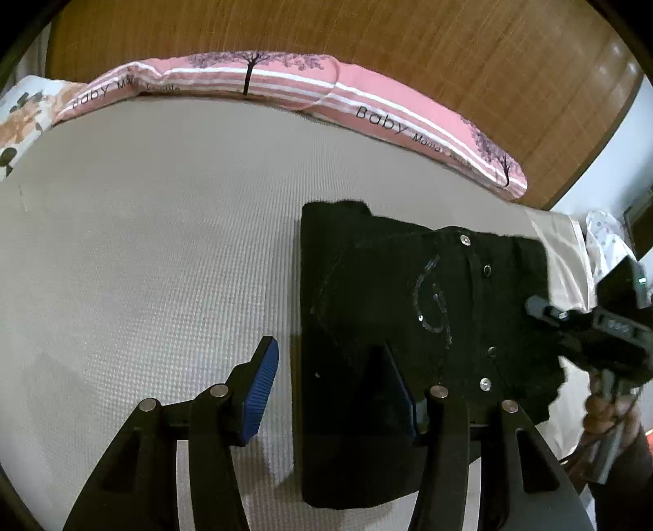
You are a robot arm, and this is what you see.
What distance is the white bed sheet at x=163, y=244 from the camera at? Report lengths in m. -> 0.177
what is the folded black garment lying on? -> the light-coloured bed sheet
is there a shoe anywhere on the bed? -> No, there's no shoe visible on the bed.
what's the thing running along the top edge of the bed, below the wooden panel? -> It's a pink fabric item with white stripes, dark tree prints and the word "Baby" on it.
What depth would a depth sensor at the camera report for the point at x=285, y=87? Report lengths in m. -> 0.320
